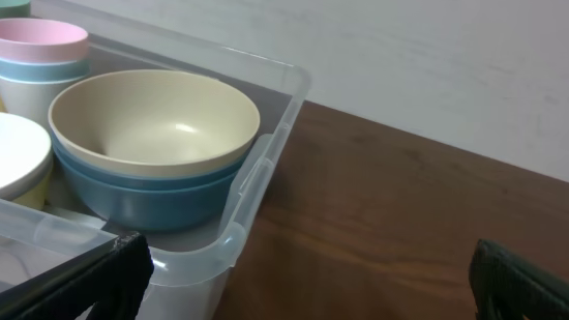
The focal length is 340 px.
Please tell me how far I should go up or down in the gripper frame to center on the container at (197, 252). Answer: Down: 0.024m.
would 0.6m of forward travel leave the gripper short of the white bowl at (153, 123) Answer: No.
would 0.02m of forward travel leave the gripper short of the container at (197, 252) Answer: Yes.
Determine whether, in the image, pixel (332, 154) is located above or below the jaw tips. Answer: Above.
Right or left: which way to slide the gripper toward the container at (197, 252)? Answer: Left.
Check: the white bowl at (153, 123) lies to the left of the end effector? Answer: Yes.
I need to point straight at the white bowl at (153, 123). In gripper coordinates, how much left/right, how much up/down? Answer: Left: 0.166m and down: 0.061m.
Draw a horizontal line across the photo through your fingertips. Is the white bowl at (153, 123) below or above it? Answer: Above.
